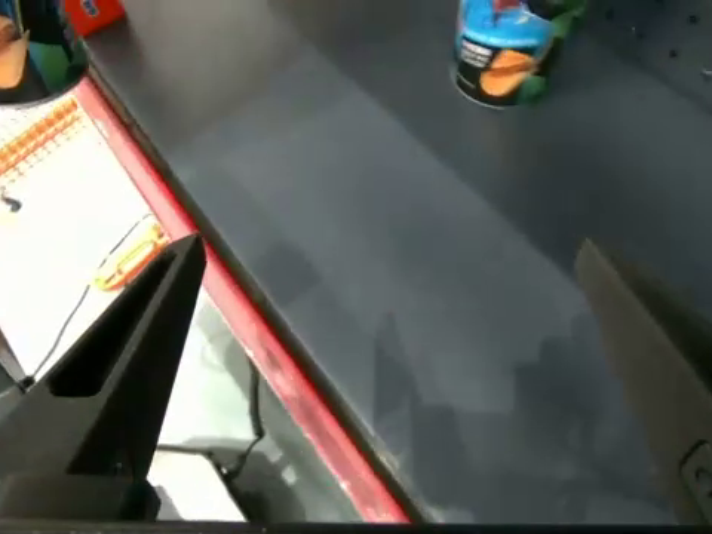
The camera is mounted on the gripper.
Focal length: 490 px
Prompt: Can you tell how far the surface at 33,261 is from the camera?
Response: 1.31 metres.

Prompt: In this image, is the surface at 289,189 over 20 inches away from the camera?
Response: No.

